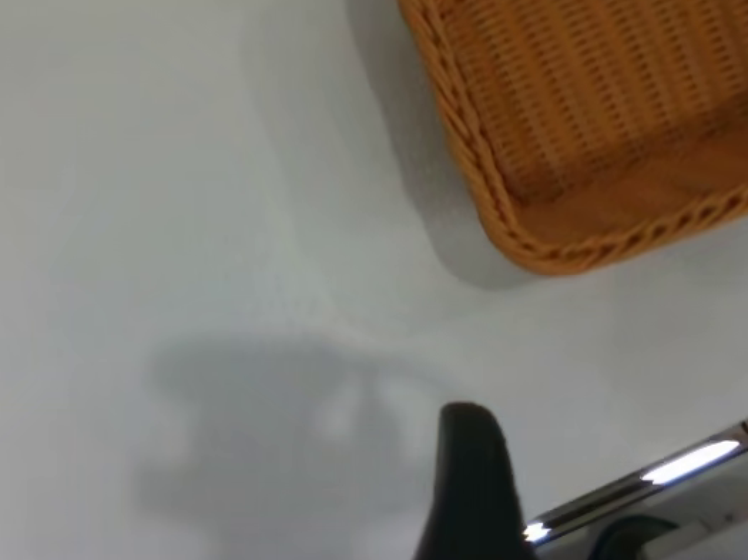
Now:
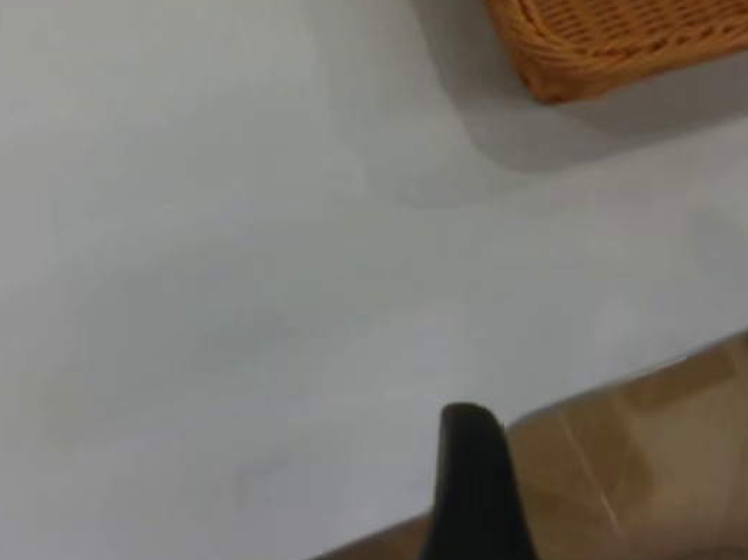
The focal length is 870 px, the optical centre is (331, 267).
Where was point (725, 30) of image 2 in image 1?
[703, 215]
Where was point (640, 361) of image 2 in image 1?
[595, 488]
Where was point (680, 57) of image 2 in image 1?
[654, 248]
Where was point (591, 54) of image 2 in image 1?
[565, 256]
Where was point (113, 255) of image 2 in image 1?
[80, 405]
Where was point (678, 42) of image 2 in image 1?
[655, 233]
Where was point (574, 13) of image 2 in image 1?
[547, 121]
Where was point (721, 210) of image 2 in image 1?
[681, 323]
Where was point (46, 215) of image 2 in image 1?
[6, 365]
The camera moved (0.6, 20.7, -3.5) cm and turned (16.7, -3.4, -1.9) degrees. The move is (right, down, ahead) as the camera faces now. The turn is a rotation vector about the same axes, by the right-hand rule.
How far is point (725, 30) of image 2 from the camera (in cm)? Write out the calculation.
Match in image 1: (703, 215)
Lens distortion: small
Corrected for the turn = (703, 215) rotated by (-16.7, 3.4, 1.9) degrees = (775, 489)
Parallax in y = 489 - 30 = 459 px
Pixels from centre = 489 - 267 = 222 px
Depth = (focal length * move down - pixels from centre * move ahead) / parallax = (870 * 20.7 - 222 * (-3.5)) / 459 = (18009 - (-777)) / 459 = 18786 / 459 = 40.9 cm
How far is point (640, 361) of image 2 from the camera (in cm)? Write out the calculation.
Match in image 1: (595, 488)
Lens distortion: small
Corrected for the turn = (595, 488) rotated by (-16.7, 3.4, 1.9) degrees = (679, 809)
Parallax in y = 809 - 361 = 448 px
Pixels from centre = 809 - 267 = 542 px
Depth = (focal length * move down - pixels from centre * move ahead) / parallax = (870 * 20.7 - 542 * (-3.5)) / 448 = (18009 - (-1897)) / 448 = 19906 / 448 = 44.4 cm
